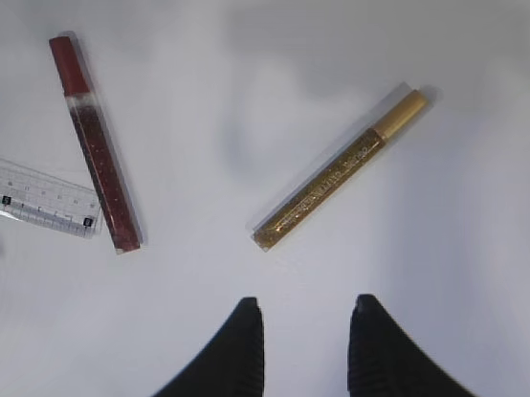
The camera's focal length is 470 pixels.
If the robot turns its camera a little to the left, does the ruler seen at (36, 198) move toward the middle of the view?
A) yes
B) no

A

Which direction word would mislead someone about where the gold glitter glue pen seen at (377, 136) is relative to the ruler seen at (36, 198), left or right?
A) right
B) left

B

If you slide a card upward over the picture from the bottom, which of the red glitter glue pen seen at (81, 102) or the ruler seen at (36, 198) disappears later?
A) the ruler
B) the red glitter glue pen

B

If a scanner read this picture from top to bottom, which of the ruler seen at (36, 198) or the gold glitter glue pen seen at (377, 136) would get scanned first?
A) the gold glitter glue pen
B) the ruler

A

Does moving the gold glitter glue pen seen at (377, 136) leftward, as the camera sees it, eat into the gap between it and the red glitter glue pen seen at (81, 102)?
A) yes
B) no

A

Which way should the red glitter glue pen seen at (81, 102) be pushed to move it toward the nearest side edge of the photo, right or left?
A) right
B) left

B

